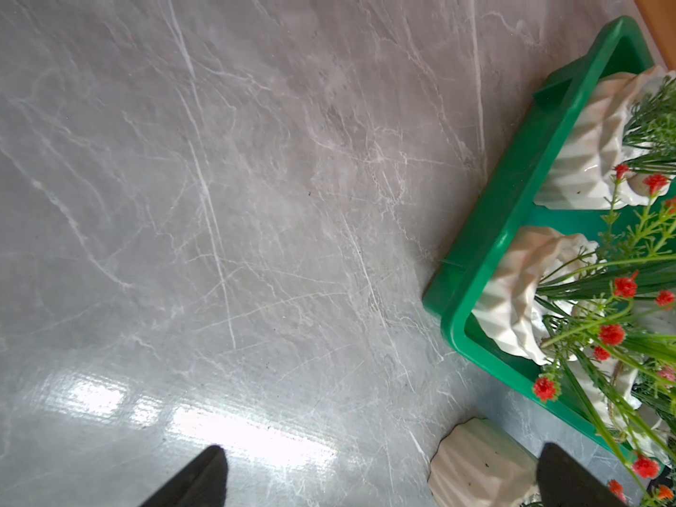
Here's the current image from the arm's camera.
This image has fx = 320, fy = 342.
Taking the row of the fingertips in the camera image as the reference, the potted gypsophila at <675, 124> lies above it.
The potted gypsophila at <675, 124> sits 21.9 cm from the gripper's fingertips.
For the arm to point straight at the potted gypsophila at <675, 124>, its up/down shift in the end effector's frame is 8.1 cm up.
